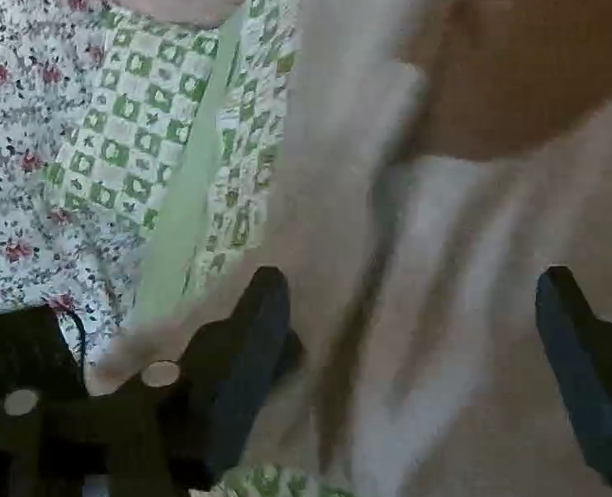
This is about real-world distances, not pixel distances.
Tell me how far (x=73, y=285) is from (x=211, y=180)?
0.341 meters

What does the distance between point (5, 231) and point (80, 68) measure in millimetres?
302

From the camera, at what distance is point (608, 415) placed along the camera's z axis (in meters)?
0.073

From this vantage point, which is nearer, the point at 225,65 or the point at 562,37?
the point at 562,37

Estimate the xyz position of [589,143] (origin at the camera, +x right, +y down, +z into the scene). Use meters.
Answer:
(0.104, -0.036, 0.163)

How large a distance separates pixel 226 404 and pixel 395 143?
0.623 ft

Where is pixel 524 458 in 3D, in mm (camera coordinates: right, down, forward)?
(78, 85, 171)

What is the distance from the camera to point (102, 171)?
78.2 cm

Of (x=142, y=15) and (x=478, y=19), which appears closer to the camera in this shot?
(x=478, y=19)

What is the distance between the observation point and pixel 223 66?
687 millimetres

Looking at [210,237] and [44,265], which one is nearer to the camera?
[210,237]

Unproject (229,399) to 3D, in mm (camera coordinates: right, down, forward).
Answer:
(-15, 28, 91)

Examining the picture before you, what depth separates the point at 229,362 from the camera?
0.095 m

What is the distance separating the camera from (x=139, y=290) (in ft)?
2.527

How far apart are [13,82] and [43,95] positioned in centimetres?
6.0

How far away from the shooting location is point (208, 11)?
0.718m

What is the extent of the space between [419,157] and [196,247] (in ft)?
1.381

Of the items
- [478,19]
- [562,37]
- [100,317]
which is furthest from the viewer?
[100,317]

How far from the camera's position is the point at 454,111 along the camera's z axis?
0.229 meters

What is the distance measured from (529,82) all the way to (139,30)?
74.7 centimetres

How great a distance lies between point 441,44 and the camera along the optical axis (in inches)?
9.57

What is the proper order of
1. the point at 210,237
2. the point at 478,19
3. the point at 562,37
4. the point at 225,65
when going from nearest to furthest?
the point at 562,37 < the point at 478,19 < the point at 210,237 < the point at 225,65

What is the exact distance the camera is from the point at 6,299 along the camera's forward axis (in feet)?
2.295
